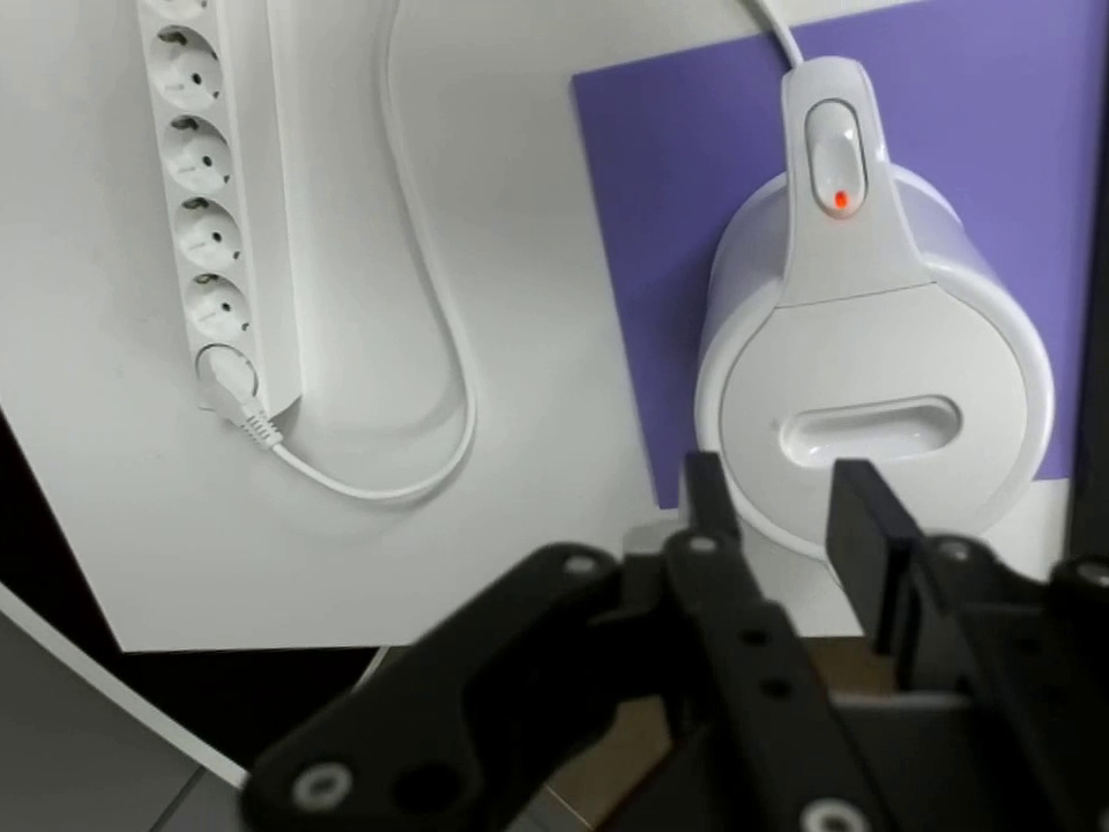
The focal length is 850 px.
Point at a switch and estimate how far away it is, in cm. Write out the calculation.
Position in the image: (835, 146)
Endpoints: (828, 100), (843, 217)
Span in pixels = sqrt((843 - 828)**2 + (217 - 100)**2) = 118 px
Real span ~ 3.9 cm
Distance = focal length * real span / span in pixels = 850 * 3.9 / 118 = 28.1 cm
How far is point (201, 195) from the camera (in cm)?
45.5
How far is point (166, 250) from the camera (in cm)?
51.8
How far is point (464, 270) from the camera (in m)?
0.490
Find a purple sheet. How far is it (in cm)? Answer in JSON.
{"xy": [984, 65], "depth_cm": 40.1}
